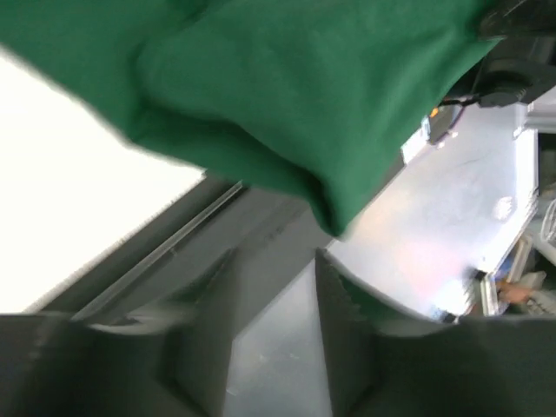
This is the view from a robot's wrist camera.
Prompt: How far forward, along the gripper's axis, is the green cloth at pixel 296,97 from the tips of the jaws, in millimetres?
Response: 99

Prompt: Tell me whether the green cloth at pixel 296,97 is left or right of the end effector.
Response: right

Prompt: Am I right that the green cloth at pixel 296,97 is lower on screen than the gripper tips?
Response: no

